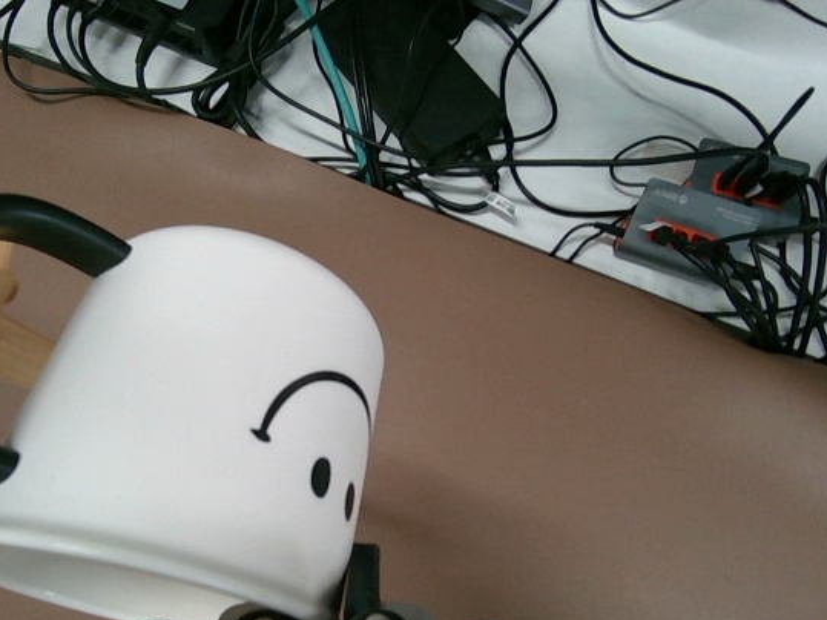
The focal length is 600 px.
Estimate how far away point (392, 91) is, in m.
0.522
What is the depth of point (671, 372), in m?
0.483
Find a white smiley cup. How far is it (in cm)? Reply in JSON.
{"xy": [177, 474], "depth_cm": 10.4}
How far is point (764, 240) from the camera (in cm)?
48.9
